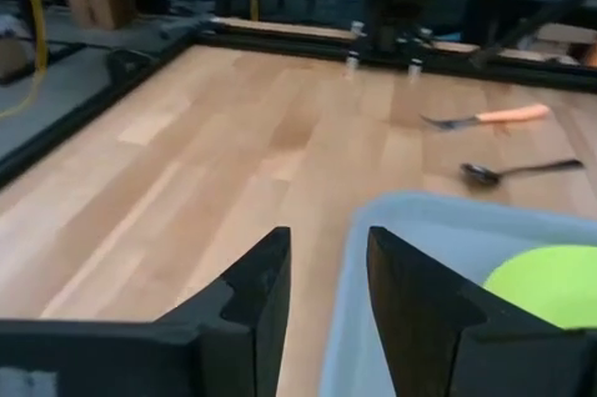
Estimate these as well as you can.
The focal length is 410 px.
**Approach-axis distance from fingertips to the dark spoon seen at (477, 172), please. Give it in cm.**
Approximately 34 cm

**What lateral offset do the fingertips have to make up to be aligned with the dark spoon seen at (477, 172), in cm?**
20 cm to the right

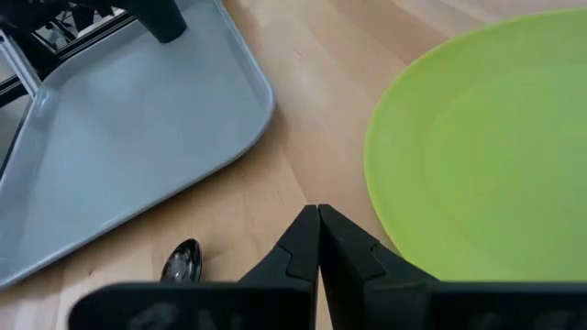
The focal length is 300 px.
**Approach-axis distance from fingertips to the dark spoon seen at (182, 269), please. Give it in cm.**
Approximately 8 cm

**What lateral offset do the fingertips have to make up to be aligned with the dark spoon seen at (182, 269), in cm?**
9 cm to the left

